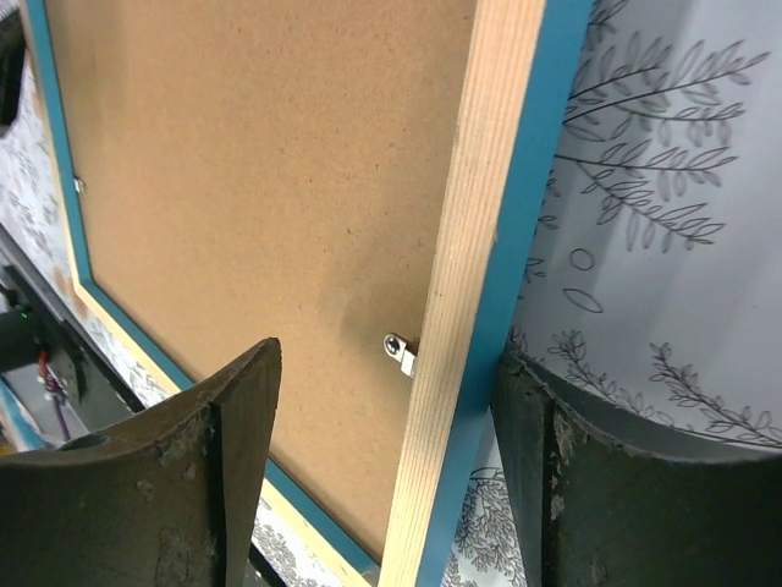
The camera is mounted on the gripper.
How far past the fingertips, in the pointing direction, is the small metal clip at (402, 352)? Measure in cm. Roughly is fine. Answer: approx. 1 cm
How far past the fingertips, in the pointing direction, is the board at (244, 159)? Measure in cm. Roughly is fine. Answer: approx. 9 cm
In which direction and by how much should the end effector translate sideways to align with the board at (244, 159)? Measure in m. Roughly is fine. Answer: left by 0.06 m
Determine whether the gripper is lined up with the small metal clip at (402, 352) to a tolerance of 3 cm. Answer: yes
